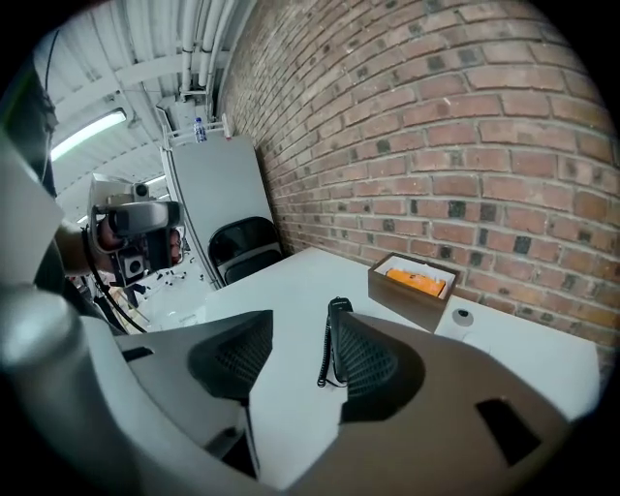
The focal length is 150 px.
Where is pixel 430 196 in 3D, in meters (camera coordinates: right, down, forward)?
(0.312, -0.118, 0.299)

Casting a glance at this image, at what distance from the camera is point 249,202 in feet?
2.878

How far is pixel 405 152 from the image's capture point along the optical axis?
0.995 feet

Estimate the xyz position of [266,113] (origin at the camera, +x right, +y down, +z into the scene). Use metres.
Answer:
(-0.249, -0.773, 0.688)

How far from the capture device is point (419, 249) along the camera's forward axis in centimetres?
37.3

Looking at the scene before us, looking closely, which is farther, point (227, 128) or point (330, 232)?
point (227, 128)

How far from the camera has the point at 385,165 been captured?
0.363 metres

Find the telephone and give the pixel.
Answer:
(334, 319)

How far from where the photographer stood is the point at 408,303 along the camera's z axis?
0.931ft

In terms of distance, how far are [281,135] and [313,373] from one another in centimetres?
96.5

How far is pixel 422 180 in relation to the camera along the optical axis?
11.81 inches

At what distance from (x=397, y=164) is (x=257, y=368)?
0.482 metres

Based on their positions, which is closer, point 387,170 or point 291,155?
point 387,170

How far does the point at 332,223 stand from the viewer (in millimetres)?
646

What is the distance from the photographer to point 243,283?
2.057 ft

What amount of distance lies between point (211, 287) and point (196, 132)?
0.998 metres

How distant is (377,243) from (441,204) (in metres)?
0.247
